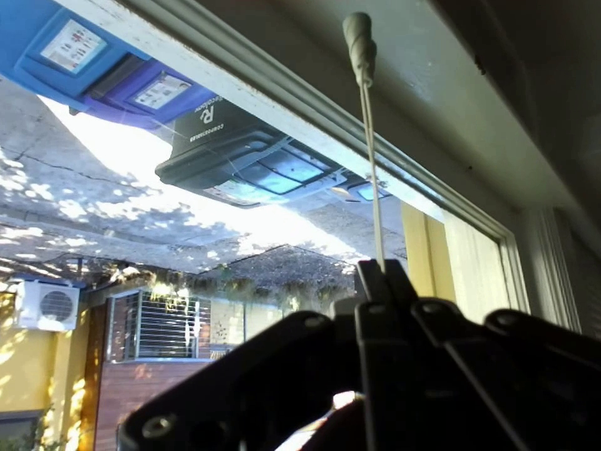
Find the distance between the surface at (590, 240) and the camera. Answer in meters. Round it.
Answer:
Roughly 0.90 m.
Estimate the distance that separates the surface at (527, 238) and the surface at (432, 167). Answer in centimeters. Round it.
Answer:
Best guess: 32 cm.
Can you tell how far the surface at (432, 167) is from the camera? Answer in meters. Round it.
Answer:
The surface at (432, 167) sits about 0.50 m away.
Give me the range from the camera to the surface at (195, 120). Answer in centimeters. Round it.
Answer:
I'd estimate 212 cm.
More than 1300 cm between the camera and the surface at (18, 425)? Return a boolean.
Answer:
false
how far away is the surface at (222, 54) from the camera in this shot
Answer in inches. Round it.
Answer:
Around 12 in.
